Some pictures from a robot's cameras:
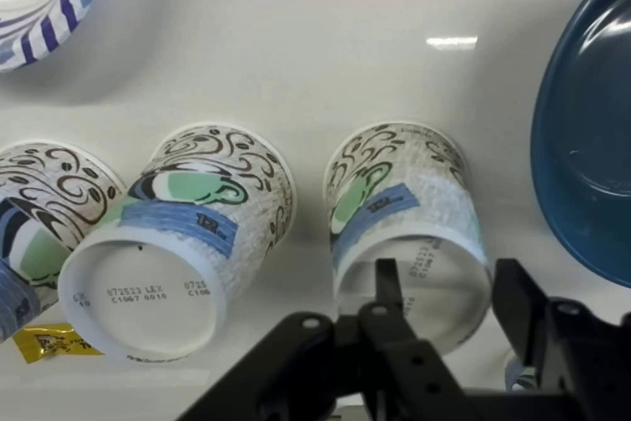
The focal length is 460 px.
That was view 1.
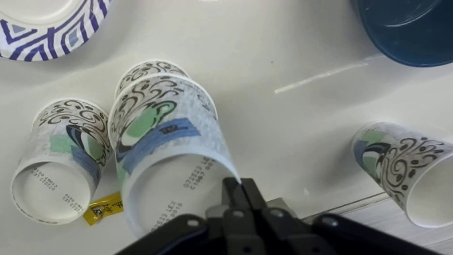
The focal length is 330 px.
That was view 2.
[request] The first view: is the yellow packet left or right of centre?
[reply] left
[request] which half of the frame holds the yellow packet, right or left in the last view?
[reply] left
